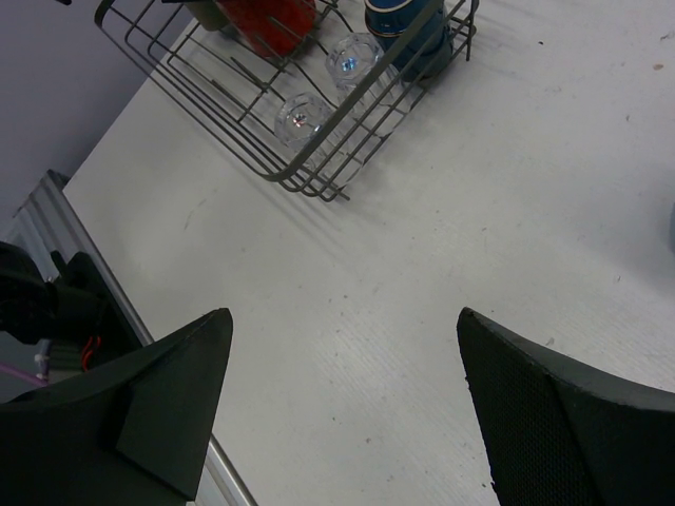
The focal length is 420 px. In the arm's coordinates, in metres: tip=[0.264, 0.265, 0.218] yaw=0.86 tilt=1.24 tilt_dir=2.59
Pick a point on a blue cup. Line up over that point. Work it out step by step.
Blue cup: pixel (390, 18)
Where the gripper would land: (453, 359)
Error right in the picture: about -0.006 m
Error up in the picture: about 0.247 m
Picture right, in the arm's axes = (cos(yaw), sin(yaw)) = (cos(0.86), sin(0.86)) = (0.652, 0.758)
Picture up, in the arm's axes = (-sin(yaw), cos(yaw)) = (-0.758, 0.652)
Move = error right * picture right + error up * picture up = -0.006 * (0.652, 0.758) + 0.247 * (-0.758, 0.652) = (-0.191, 0.156) m
New position = tip + move = (0.264, 0.265) + (-0.191, 0.156) = (0.073, 0.421) m
Length of the move = sqrt((-0.191)^2 + 0.156^2) = 0.247 m
Lined up before the move (within 0.02 m)? 0.247 >= 0.02, so no
